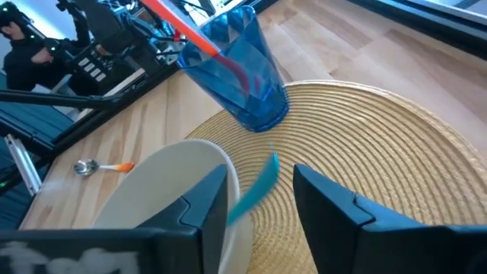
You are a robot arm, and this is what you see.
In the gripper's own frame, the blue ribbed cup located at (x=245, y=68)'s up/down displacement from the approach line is 1.3 inches up.
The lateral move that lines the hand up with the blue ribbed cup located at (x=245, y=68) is 0.3 inches to the left.
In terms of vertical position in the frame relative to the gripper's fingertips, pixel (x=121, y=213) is further down.
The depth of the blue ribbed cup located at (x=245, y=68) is 8.8 inches.
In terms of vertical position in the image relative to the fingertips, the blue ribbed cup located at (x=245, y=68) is further up.
